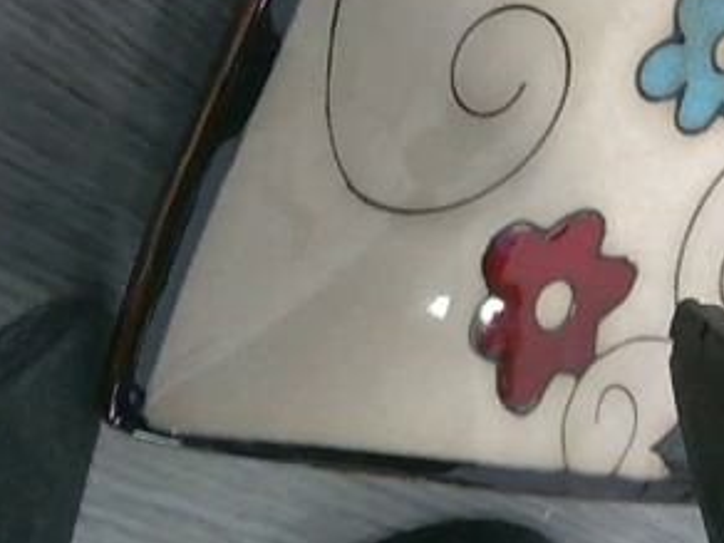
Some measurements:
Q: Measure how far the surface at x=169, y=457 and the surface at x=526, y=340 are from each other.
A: Estimated: 67 mm.
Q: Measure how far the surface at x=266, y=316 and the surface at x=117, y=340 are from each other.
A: Estimated: 22 mm.
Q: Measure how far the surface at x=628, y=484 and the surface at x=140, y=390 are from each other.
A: Estimated: 112 mm.
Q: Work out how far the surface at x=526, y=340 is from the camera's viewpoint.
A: Estimated at 177 mm.
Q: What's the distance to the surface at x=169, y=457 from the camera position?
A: It's roughly 174 mm from the lens.
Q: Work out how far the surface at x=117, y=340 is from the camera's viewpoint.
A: I'd say 138 mm.
